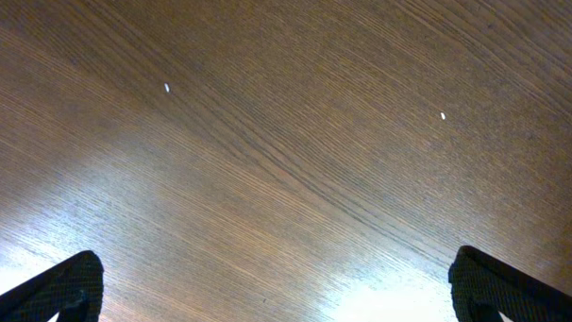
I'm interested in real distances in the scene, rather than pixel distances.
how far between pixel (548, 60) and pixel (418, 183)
~136 millimetres
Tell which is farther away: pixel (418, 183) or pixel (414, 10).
pixel (418, 183)
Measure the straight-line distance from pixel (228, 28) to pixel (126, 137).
~130 millimetres
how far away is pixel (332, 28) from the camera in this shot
~234 millimetres
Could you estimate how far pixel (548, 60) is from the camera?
~229 millimetres
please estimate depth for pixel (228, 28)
~240 millimetres
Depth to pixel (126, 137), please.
~272 millimetres
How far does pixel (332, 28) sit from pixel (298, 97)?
~59 millimetres
